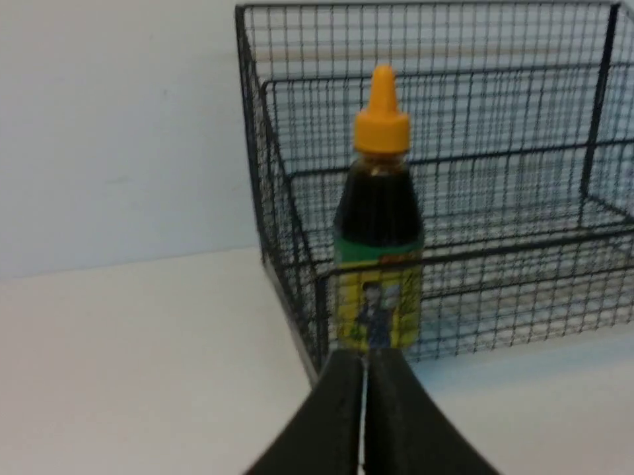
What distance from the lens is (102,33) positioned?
1.610ft

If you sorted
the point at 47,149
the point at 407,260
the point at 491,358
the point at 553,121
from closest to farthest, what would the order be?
1. the point at 407,260
2. the point at 491,358
3. the point at 47,149
4. the point at 553,121

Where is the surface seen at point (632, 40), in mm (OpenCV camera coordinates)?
(320, -201, 594)

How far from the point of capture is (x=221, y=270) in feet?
1.85

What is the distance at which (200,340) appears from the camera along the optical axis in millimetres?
468

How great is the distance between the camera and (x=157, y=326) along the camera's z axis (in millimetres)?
484

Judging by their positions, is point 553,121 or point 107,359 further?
point 553,121

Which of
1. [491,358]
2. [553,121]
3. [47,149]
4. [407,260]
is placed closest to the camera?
[407,260]

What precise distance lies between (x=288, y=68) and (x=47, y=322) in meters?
0.29

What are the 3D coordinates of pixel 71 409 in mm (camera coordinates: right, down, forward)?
(-160, 113, 401)

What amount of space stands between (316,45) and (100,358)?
31.6 cm

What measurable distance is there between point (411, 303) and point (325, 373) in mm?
266

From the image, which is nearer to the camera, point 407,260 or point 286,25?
point 407,260

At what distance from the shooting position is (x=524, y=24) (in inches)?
22.34

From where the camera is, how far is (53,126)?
1.675 ft

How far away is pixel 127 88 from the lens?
0.51 m

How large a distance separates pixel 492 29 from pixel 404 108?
4.38 inches

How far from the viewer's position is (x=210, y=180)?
0.57m

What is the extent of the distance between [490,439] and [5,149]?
43.8 cm

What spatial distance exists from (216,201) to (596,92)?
0.40 meters

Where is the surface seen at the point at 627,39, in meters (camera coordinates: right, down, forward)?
(0.315, -0.201, 0.593)

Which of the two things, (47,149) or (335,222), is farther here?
(47,149)

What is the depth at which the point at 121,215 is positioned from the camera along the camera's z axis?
0.56 m
